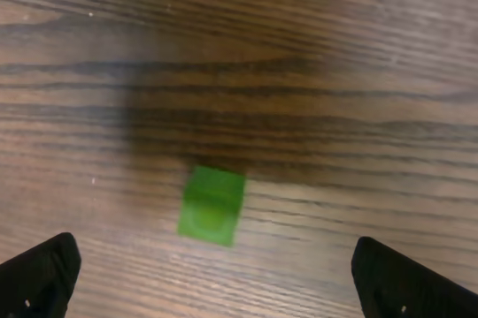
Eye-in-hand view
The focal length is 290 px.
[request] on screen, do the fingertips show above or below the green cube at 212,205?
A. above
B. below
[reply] B.
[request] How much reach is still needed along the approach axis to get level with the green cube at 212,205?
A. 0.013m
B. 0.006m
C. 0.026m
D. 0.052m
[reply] C.
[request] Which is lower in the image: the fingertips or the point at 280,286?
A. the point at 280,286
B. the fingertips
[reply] A.
